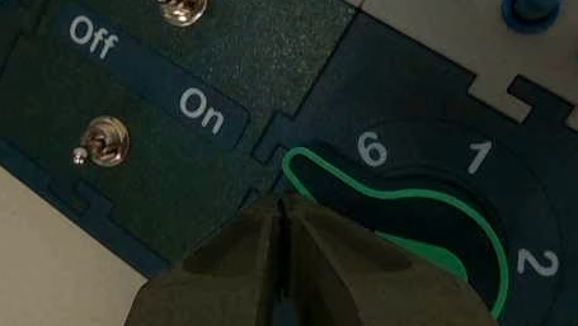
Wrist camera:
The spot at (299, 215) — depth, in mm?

about 120 mm

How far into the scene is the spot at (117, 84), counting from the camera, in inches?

about 6.8 in

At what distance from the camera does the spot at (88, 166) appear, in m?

about 0.179 m

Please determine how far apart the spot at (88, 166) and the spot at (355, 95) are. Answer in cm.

about 9.2 cm

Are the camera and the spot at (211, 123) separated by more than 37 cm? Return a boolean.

false

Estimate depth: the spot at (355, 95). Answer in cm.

about 15.6 cm

